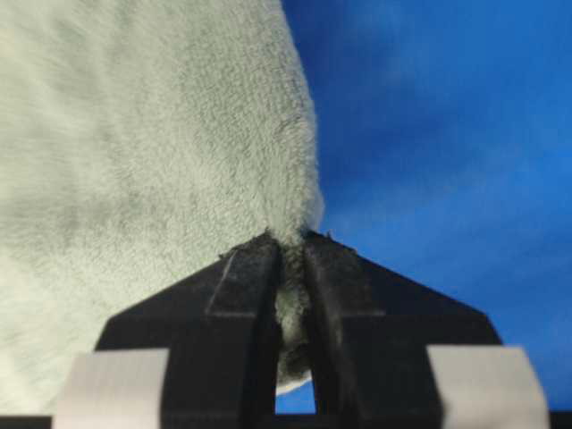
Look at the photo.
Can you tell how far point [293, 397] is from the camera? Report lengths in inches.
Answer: roughly 12 inches
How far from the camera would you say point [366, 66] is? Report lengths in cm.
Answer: roughly 27 centimetres
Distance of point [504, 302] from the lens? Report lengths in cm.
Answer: roughly 30 centimetres
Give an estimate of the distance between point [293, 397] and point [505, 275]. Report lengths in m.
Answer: roughly 0.13 metres
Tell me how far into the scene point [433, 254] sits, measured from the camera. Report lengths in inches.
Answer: roughly 11 inches
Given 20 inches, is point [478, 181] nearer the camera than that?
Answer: yes
